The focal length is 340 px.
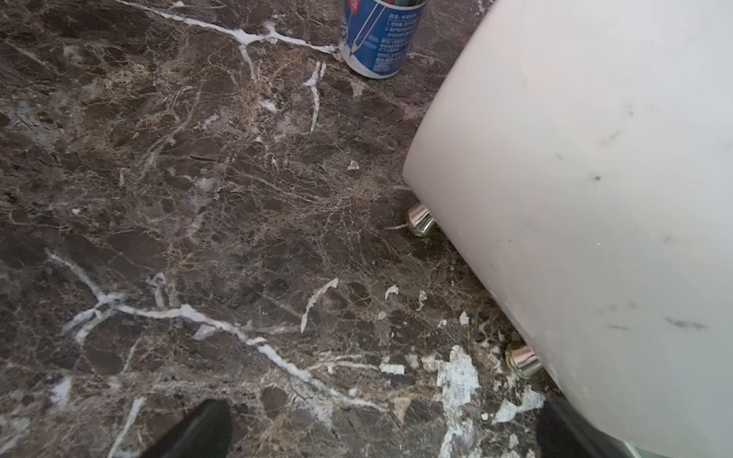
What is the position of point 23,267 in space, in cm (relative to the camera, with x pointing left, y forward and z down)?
(20.6, 21.3, 2.2)

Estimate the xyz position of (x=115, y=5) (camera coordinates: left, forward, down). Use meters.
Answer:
(0.202, 0.282, -0.170)

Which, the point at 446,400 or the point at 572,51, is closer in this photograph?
the point at 572,51

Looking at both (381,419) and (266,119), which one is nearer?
(381,419)

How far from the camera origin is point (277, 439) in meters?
0.21

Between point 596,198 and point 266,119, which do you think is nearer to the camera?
point 596,198

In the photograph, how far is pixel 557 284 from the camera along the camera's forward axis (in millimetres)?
139

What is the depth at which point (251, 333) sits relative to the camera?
0.23m

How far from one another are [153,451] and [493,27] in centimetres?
15.1

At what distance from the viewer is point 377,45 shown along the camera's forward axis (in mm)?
278

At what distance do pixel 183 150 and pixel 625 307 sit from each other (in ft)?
0.92

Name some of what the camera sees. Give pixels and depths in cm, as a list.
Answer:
- white cabinet (667, 187): 8.9 cm
- pencil tube (379, 26): 26.3 cm

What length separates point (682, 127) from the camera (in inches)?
3.58

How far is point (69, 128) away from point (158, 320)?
0.473 ft

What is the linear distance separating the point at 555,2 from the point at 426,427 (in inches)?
9.25

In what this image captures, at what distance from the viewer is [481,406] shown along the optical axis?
9.58 inches

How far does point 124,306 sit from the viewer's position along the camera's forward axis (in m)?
0.22

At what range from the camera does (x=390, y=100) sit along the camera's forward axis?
312 millimetres
